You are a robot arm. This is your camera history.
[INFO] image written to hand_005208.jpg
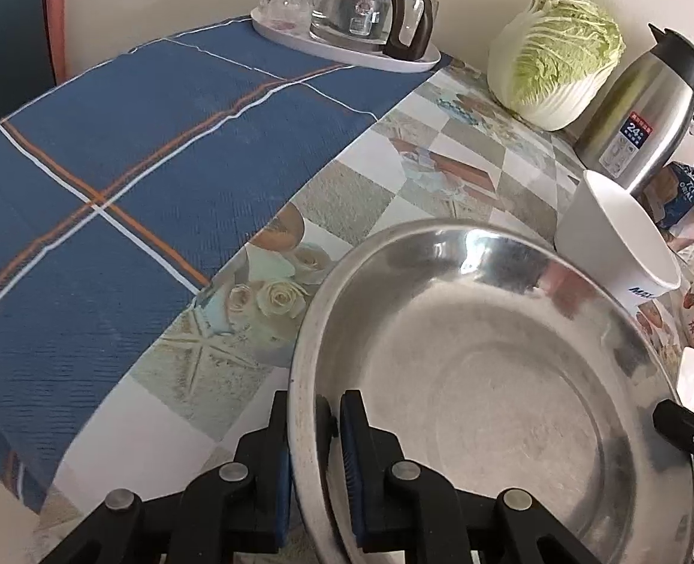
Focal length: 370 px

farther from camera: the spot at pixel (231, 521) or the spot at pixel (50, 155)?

The spot at pixel (50, 155).

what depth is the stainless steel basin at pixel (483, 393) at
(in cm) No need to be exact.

About 16 cm.

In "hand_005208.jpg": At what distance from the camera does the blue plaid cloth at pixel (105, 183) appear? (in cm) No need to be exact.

About 18 cm.

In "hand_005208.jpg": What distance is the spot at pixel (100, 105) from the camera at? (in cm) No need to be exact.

About 23 cm.

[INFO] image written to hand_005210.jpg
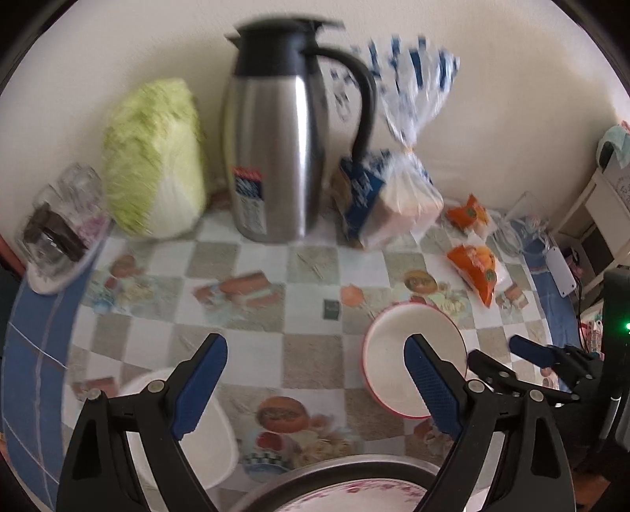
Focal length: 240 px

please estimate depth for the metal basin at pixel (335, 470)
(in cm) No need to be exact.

About 14 cm.

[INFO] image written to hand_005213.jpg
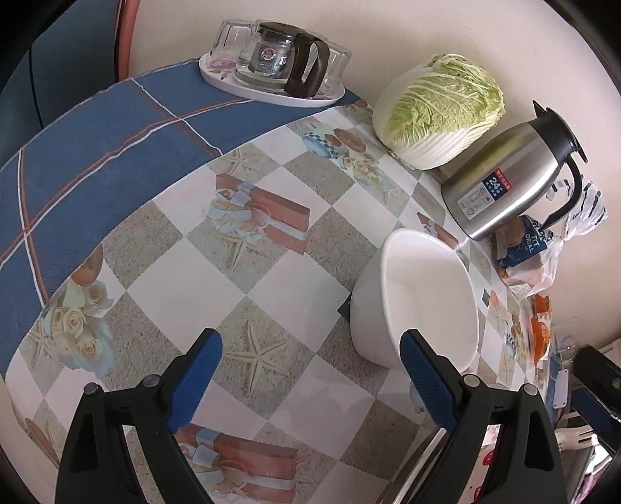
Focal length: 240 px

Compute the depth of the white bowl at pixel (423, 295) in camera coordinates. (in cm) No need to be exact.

About 21 cm.

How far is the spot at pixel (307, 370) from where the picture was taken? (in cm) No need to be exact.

About 16 cm.

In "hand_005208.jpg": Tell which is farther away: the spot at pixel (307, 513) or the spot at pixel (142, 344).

The spot at pixel (142, 344).

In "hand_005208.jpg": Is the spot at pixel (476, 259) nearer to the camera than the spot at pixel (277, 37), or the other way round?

The spot at pixel (476, 259).

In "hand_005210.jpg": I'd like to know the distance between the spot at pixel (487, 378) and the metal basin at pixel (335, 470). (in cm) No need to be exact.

About 14 cm.

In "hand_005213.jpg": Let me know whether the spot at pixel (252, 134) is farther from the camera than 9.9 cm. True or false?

True.

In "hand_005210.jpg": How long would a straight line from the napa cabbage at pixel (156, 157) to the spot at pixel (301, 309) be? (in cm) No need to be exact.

About 23 cm.

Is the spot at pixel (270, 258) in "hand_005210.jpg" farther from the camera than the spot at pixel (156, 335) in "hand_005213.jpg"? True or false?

True.

